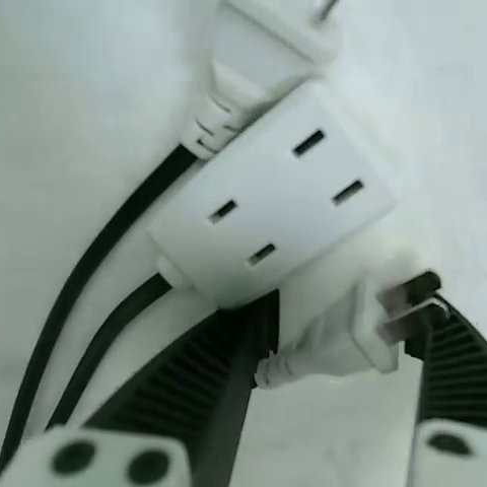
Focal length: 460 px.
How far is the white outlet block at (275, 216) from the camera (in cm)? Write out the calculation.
Real size ≈ 3.2 cm
Edges: (223, 151), (309, 259)
Size in the image = √((309 − 223)² + (259 − 151)²) = 138 px
Distance from the camera = focal length × real size / size in the image = 460 × 3.2 / 138 = 10.7 cm
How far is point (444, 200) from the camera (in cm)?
10.9
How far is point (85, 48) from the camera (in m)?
0.099
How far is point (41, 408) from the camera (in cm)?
14.7
